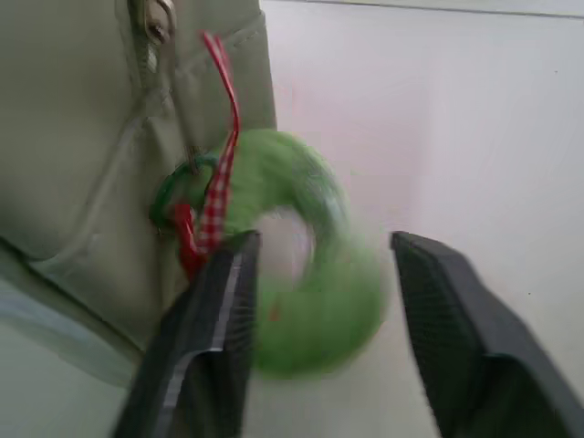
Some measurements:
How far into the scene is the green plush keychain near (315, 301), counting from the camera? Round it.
9 cm
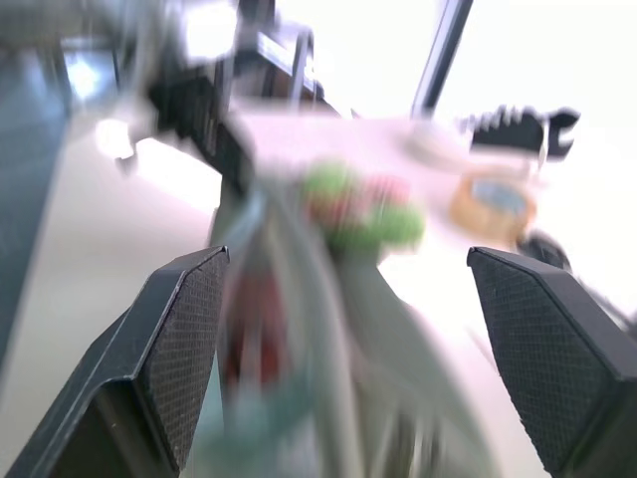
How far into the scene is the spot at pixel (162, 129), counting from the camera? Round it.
25 cm
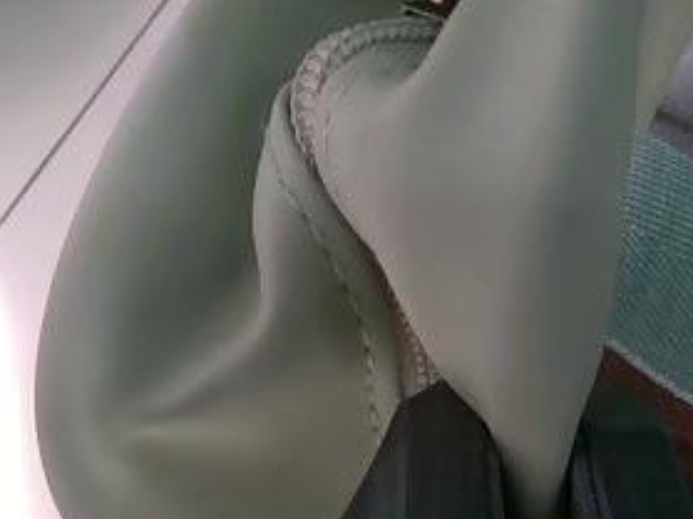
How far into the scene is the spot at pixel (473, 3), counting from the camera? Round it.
9 cm
